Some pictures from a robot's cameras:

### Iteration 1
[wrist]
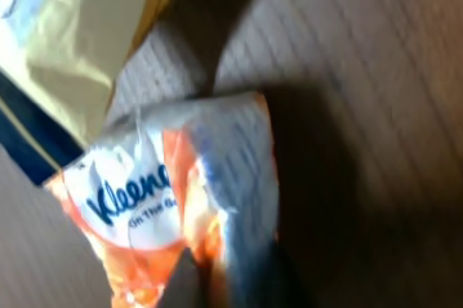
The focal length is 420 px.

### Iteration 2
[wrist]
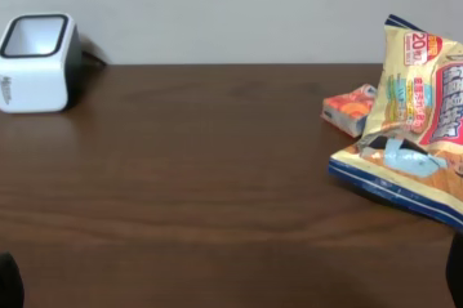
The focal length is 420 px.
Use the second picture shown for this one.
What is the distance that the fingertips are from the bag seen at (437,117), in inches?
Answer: 12.6 in
